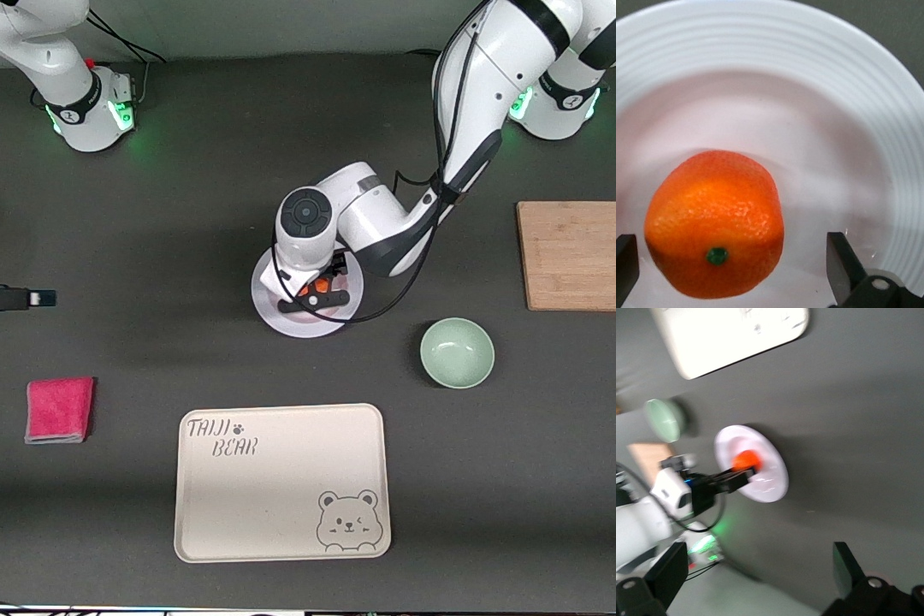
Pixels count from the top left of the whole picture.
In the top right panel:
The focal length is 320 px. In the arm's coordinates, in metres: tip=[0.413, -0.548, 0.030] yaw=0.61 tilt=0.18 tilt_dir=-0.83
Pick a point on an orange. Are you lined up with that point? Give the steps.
Orange: pixel (715, 222)
Where the gripper would land: (733, 254)
Gap right in the picture ~ -0.005 m
Gap up in the picture ~ 0.033 m
Picture right, in the arm's axes = (cos(yaw), sin(yaw)) = (cos(0.61), sin(0.61)) = (0.820, 0.573)
Picture up, in the arm's axes = (-sin(yaw), cos(yaw)) = (-0.573, 0.820)
Move = gap right * picture right + gap up * picture up = -0.005 * (0.820, 0.573) + 0.033 * (-0.573, 0.820) = (-0.023, 0.024) m
New position = tip + move = (0.413, -0.548) + (-0.023, 0.024) = (0.390, -0.524) m
Length of the move = sqrt((-0.023)**2 + 0.024**2) = 0.033 m
Lined up (within 0.02 m)? 0.033 >= 0.02, so no
